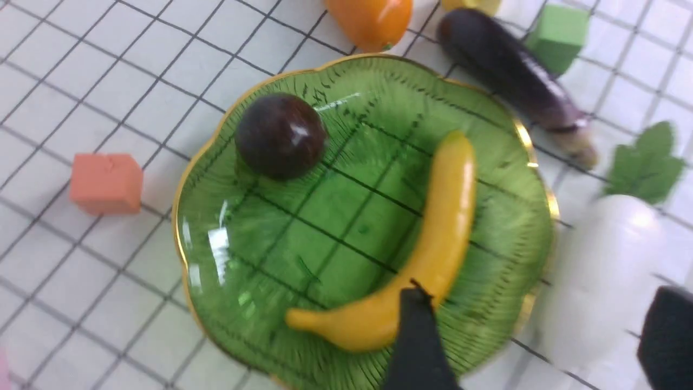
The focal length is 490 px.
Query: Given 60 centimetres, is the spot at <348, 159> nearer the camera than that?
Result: Yep.
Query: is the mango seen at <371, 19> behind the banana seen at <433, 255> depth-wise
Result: Yep.
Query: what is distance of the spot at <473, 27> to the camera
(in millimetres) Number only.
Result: 350
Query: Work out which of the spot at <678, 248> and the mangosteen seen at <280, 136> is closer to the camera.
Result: mangosteen seen at <280, 136>
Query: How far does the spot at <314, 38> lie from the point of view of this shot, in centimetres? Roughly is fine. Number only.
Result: 41
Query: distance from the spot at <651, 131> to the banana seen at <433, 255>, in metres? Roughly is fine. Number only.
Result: 0.22
